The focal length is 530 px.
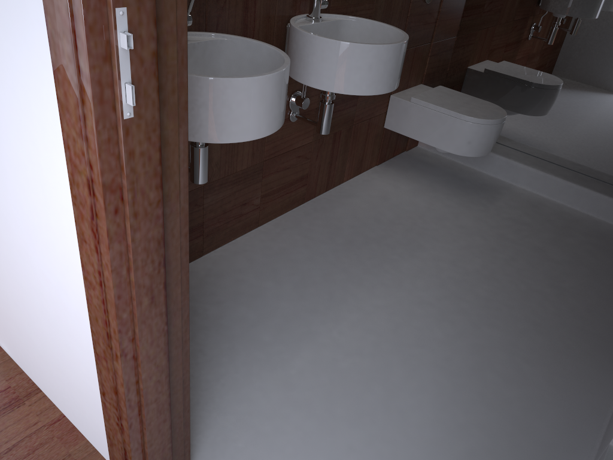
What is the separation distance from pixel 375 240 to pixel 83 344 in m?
1.44

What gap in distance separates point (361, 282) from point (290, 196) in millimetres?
563

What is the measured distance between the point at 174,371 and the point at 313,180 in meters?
1.54

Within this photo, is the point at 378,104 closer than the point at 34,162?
No

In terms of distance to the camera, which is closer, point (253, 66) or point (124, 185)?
point (124, 185)

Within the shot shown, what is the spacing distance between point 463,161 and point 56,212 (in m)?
2.57

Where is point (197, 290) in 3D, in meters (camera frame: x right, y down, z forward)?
(-0.39, 0.22, 1.92)

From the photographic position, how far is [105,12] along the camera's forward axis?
2.03 feet

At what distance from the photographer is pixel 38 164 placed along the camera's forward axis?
0.94 m

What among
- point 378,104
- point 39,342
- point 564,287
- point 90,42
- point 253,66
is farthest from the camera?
point 378,104

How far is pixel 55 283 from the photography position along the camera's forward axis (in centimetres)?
110

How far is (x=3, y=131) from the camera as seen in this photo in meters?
0.99

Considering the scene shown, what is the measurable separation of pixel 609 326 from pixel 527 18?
164 cm

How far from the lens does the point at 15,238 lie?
1.16 metres

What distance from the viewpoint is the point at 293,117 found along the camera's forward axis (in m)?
2.14

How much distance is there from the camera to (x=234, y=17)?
66.4 inches

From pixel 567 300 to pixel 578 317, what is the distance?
0.09m

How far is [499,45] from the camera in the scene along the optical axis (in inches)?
114

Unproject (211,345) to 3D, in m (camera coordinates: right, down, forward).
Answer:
(-0.31, 0.37, 1.70)

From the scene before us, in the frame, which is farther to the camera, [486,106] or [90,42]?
[486,106]

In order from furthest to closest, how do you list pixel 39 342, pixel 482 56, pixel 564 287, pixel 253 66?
pixel 482 56 → pixel 564 287 → pixel 253 66 → pixel 39 342

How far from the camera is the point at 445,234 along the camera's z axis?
2436 mm

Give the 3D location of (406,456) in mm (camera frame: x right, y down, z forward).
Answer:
(272, 618, 1451)
